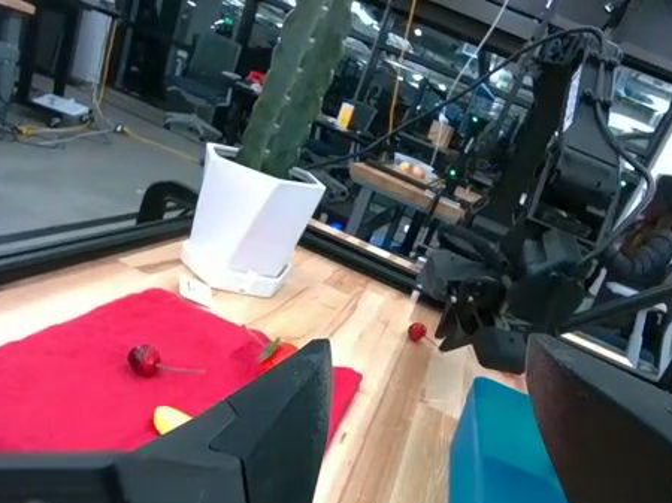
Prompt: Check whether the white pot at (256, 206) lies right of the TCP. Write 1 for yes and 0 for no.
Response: 0

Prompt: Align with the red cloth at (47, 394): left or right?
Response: Left.

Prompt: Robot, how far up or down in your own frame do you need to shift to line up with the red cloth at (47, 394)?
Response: 12.4 centimeters down.

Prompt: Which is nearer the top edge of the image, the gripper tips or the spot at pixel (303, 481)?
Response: The gripper tips.

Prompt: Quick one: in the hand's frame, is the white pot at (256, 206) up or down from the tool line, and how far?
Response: 5.4 centimeters down.

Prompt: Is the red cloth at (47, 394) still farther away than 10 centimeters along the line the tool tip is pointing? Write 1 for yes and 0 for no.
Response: 1

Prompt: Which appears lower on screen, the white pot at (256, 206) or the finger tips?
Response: The finger tips.

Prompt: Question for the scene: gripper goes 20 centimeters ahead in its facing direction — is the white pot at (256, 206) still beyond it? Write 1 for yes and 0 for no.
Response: 1

